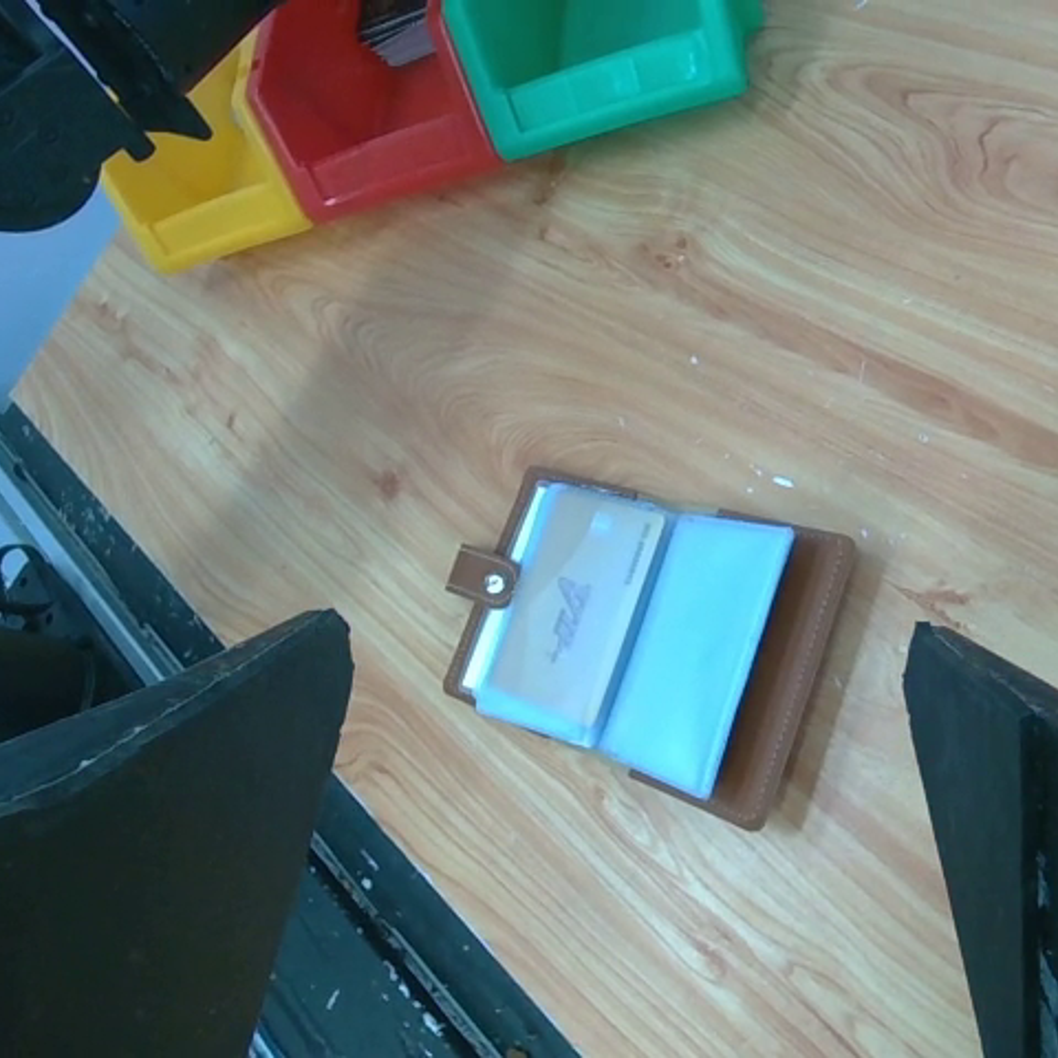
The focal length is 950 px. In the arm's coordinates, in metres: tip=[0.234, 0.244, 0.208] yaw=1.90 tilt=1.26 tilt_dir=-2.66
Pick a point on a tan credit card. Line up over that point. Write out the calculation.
Tan credit card: pixel (589, 563)
Going straight down, the gripper lands at: (897, 757)
Error right in the picture ≈ -0.112 m
Error up in the picture ≈ 0.080 m
Picture right, in the arm's axes = (cos(yaw), sin(yaw)) = (cos(1.90), sin(1.90)) = (-0.323, 0.946)
Picture up, in the arm's axes = (-sin(yaw), cos(yaw)) = (-0.946, -0.323)
Move = error right * picture right + error up * picture up = -0.112 * (-0.323, 0.946) + 0.080 * (-0.946, -0.323) = (-0.040, -0.132) m
Goal = tip + move = (0.234, 0.244) + (-0.040, -0.132) = (0.194, 0.112) m
Distance to move = sqrt((-0.040)^2 + (-0.132)^2) = 0.138 m
Already lined up (within 0.02 m)? 0.138 >= 0.02, so no
